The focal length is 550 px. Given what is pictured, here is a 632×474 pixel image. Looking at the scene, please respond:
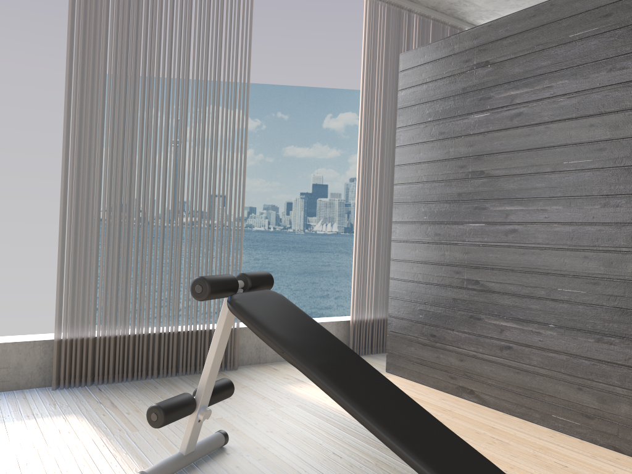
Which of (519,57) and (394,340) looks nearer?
(519,57)

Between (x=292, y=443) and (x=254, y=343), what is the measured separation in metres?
1.42

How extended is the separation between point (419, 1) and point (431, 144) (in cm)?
154

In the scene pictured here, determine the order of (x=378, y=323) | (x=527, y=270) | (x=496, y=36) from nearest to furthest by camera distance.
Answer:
(x=527, y=270) → (x=496, y=36) → (x=378, y=323)

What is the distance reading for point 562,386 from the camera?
264 cm

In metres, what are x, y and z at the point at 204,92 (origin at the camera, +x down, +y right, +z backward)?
(-0.89, -0.69, -3.39)

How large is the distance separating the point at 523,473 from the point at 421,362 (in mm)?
1286

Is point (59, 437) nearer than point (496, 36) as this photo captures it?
Yes

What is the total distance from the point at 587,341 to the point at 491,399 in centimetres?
66

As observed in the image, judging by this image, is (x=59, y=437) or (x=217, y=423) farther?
(x=217, y=423)

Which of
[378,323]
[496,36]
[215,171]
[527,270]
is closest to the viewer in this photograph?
[527,270]

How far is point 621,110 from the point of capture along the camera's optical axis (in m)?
2.46

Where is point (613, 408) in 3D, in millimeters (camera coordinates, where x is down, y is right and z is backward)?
(763, 1326, -2437)

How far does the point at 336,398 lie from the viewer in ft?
5.33

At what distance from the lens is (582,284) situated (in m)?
2.58

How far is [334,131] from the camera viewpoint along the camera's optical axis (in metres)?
33.0

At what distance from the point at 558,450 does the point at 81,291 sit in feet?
8.28

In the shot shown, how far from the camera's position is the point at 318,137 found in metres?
32.9

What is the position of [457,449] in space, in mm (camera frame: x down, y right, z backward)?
(661, 441, -1703)

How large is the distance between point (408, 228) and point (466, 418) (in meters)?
1.26

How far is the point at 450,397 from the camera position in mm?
3149

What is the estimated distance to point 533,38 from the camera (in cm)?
284

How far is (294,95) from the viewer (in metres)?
32.8
